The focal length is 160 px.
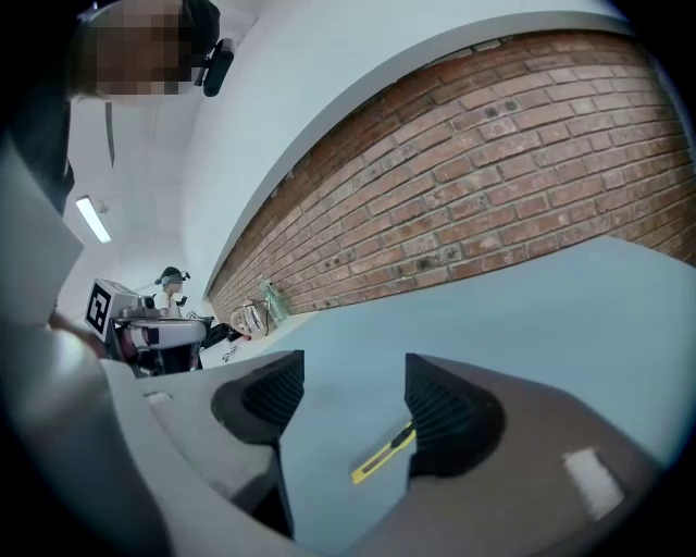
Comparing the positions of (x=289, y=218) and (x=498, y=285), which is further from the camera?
(x=289, y=218)

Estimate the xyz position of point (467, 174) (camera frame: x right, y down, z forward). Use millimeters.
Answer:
(318, -273, 367)

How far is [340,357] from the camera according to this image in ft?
1.283

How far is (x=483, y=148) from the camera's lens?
12.49 inches

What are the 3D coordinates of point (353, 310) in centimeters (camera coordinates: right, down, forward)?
(0.6, 15.0, 64.8)

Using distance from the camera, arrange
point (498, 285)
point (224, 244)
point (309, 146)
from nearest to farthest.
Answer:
point (498, 285)
point (309, 146)
point (224, 244)

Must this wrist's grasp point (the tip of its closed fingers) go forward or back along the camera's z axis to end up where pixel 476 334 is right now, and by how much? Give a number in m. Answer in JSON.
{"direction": "forward", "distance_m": 0.144}

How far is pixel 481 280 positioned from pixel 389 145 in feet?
1.617

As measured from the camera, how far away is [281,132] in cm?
47.4

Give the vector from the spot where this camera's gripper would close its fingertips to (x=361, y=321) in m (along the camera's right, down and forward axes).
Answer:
(0.037, 0.107, 0.426)

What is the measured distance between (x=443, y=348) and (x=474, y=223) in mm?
356

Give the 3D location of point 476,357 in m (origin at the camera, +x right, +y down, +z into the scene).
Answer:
(0.197, 0.134, 0.210)

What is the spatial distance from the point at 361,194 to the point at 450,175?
0.959 ft

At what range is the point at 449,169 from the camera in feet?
1.266

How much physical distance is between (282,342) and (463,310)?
64.7cm

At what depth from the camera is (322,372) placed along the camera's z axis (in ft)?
1.173

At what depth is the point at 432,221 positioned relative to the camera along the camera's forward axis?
0.459 meters

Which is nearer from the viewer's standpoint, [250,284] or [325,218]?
[325,218]

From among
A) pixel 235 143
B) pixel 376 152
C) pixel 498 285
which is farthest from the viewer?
pixel 235 143

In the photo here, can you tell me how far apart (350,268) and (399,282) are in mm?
204

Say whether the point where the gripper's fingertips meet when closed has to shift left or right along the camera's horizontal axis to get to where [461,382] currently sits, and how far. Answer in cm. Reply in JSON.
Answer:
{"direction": "right", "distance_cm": 5.1}

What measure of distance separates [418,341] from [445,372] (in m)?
0.296

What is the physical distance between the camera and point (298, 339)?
1.940 feet

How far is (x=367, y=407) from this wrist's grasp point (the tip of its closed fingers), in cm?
20.3

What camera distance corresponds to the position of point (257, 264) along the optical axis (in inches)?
42.44

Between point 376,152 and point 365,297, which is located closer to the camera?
point 376,152

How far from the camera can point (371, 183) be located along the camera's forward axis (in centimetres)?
51.9
